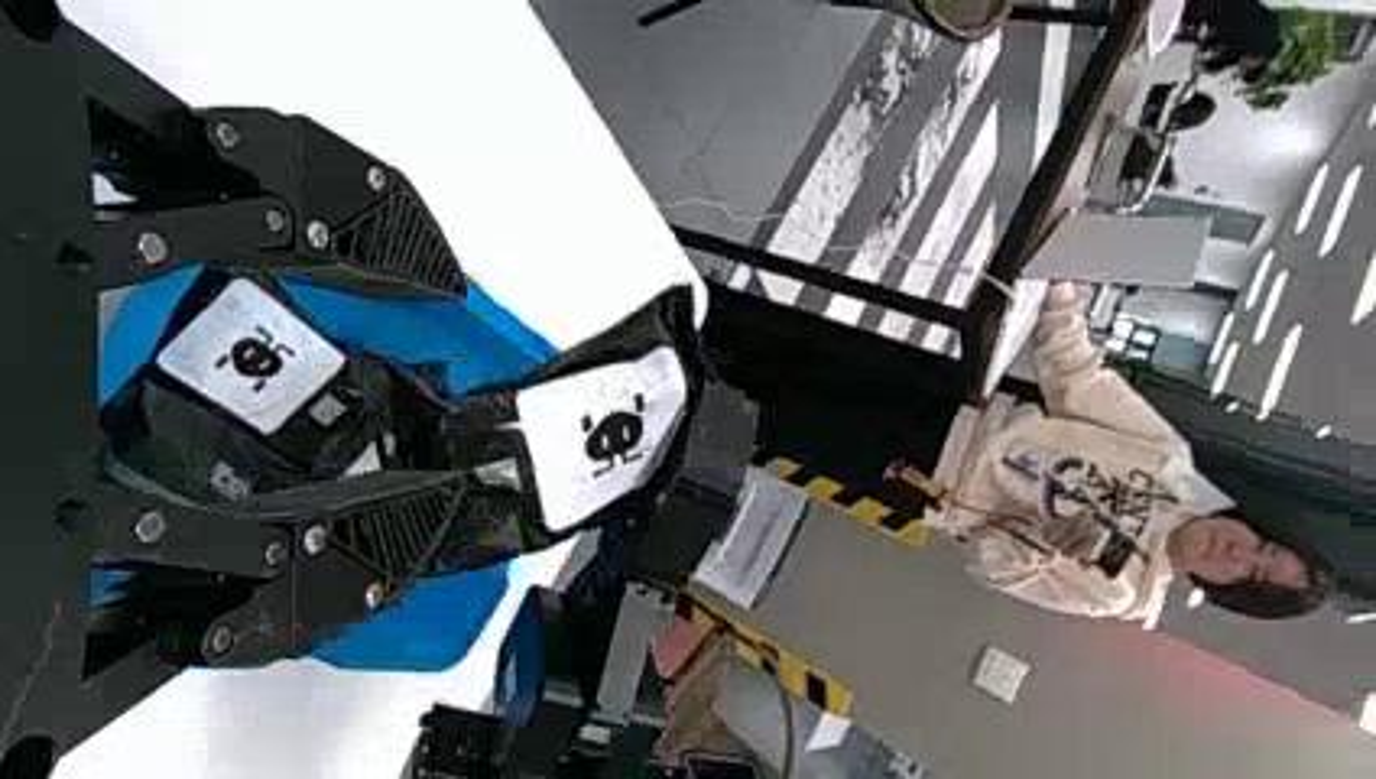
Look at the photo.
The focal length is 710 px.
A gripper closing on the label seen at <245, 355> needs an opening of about 7 cm.
